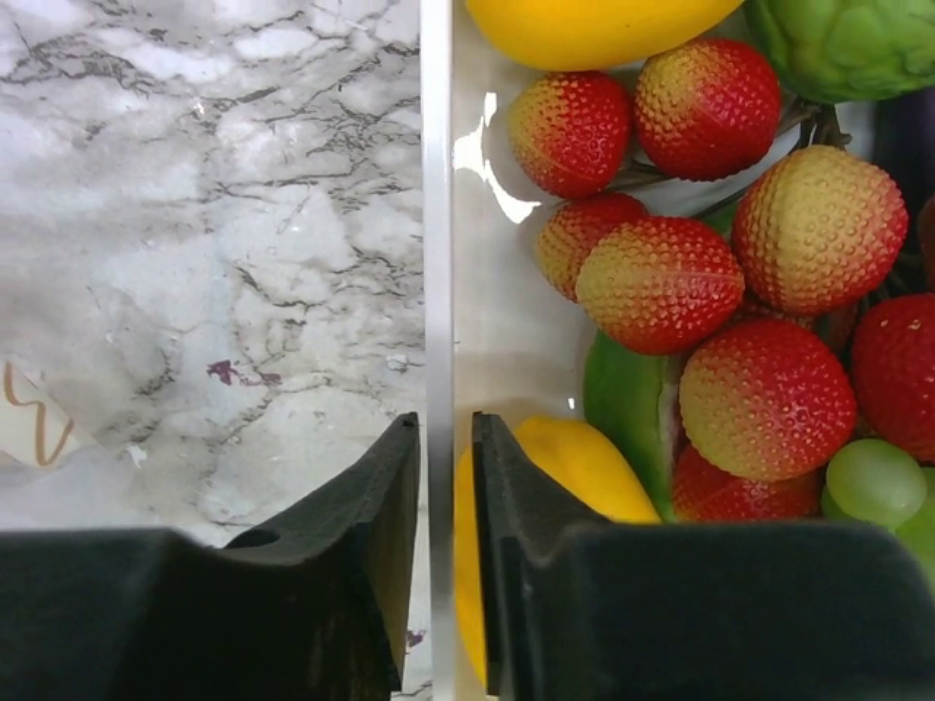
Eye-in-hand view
Which direction and how far sideways to align the fingertips with the yellow fruit at 547,35?
Options: left by 0.024 m | right by 0.024 m
right by 0.024 m
How far is the yellow fruit at 547,35 in front of your fingers, counting only the gripper's forward direction?
Options: 0.104 m | 0.066 m | 0.165 m
0.066 m
